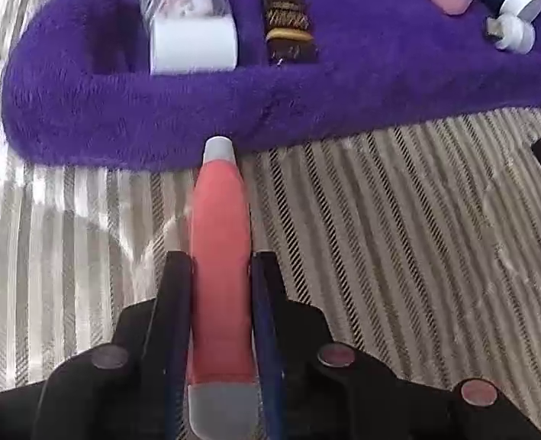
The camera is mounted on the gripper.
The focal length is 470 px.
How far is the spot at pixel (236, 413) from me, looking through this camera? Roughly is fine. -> Roughly 112 millimeters
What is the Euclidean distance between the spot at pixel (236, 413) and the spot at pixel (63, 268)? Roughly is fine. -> Roughly 77 millimeters
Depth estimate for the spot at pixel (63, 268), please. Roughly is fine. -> Roughly 146 millimeters
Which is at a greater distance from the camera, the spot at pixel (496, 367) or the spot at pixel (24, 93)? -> The spot at pixel (496, 367)
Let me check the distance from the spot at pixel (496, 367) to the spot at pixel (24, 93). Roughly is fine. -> Roughly 204 millimeters
